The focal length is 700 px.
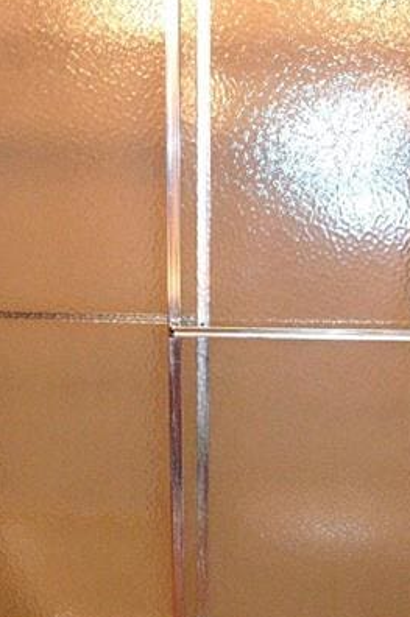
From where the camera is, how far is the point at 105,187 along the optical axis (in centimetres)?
152

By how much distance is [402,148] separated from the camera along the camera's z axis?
1.43 meters

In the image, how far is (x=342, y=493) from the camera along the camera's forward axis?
5.13ft

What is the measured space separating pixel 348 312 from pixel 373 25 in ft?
1.94

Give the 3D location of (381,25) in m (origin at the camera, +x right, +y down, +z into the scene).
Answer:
(0.36, -0.58, 1.40)

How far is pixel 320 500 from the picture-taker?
1.57 meters

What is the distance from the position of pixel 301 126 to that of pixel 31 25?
1.99 ft

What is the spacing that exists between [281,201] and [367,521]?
2.42ft

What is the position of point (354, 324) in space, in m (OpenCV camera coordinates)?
(0.32, 0.03, 1.48)

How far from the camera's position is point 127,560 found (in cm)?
163

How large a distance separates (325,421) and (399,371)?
20 centimetres

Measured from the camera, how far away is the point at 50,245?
1.54 metres

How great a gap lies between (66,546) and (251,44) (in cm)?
120

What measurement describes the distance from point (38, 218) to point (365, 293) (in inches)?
28.7

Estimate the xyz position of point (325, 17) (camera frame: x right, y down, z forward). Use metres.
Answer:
(0.25, -0.59, 1.41)

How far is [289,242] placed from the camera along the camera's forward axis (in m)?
1.48

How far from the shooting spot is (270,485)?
1581mm

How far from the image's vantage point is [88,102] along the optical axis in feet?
4.88
